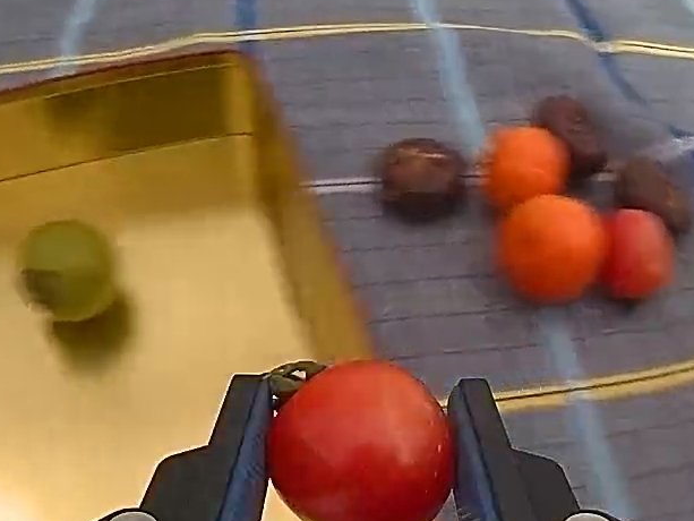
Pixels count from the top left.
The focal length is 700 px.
To slide the green fruit at (67,258) toward the centre of the photo, which side of it should I push, left or right?
a. left
b. right
Answer: a
With y growing downward, would a filter keeping objects whose y is smaller than the y of the green fruit at (67,258) keep the red tomato at (362,442)?
a. no
b. yes
Answer: a
Pushing the green fruit at (67,258) over toward the red tomato at (362,442): right or left, camera view?
a. right
b. left
Answer: a
Were both items moved onto the same ray from the camera without changing their distances, which would be the occluded one, the red tomato at (362,442) or the orange fruit at (551,242)?
a. the red tomato
b. the orange fruit
Answer: b
If the image were rotated 180 degrees, which side would the orange fruit at (551,242) be on, right or left?
a. right
b. left
Answer: b
